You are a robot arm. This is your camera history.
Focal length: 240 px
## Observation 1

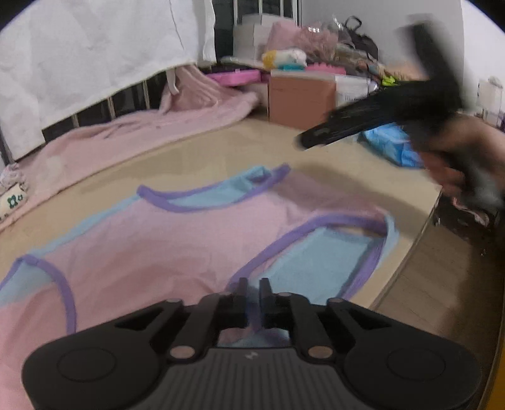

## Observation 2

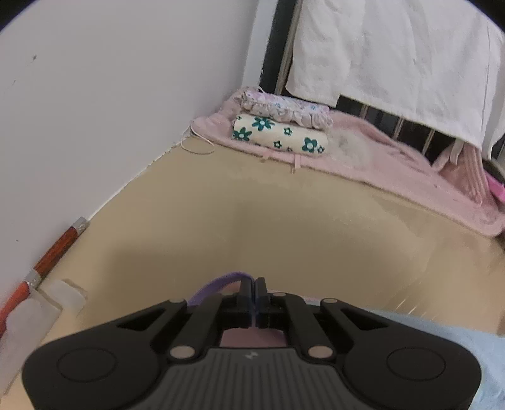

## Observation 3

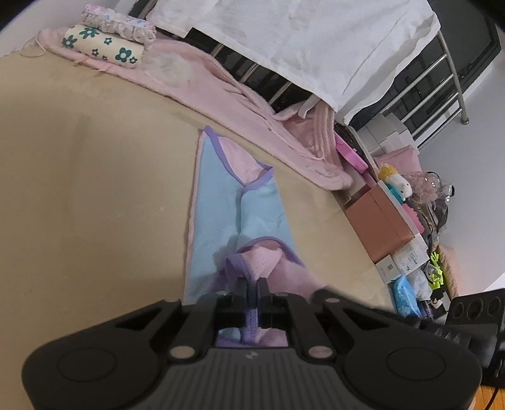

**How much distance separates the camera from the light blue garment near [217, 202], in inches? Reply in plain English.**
It's roughly 10.3 inches from the lens.

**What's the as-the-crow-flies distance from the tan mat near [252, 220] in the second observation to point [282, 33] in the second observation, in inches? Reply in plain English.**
It comes to 26.7 inches.

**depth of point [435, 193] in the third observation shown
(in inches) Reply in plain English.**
23.8 inches from the camera.

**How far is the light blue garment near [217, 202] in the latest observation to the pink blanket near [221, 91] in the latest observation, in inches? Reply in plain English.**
Roughly 15.8 inches in a straight line.

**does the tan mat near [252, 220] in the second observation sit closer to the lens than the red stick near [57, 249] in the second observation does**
Nope.

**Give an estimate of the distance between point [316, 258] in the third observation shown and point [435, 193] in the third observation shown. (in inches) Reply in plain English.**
Roughly 23.4 inches.

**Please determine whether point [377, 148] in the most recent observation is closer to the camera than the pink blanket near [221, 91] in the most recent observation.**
Nope.

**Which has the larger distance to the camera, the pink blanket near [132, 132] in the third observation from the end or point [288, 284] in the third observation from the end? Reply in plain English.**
The pink blanket near [132, 132] in the third observation from the end is the more distant one.

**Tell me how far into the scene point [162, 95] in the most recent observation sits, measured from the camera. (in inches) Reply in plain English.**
Its depth is about 13.8 inches.

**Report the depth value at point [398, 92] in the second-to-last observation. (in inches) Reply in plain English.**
It's 19.5 inches away.

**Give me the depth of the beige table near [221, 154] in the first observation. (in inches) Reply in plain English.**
That's 16.6 inches.

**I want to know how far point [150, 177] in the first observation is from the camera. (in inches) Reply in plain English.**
About 14.5 inches.

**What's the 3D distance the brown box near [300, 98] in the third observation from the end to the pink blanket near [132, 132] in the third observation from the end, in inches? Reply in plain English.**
I get 18.3 inches.

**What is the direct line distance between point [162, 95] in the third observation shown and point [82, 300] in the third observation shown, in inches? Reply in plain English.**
approx 14.8 inches

